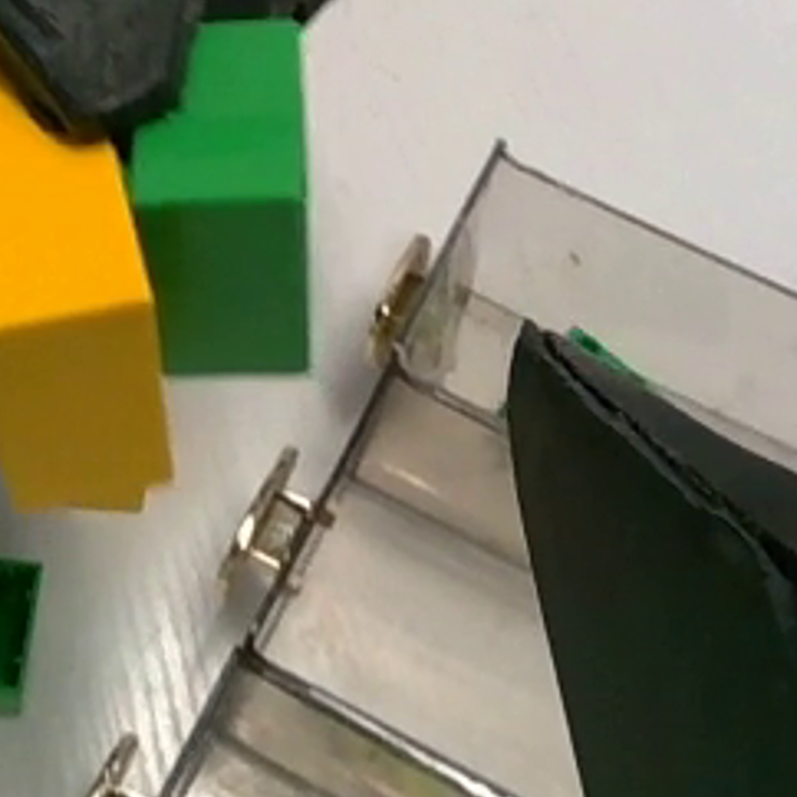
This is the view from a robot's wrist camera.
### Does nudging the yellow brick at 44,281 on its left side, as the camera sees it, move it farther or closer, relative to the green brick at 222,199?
closer

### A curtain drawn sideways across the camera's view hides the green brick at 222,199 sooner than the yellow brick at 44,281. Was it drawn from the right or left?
right

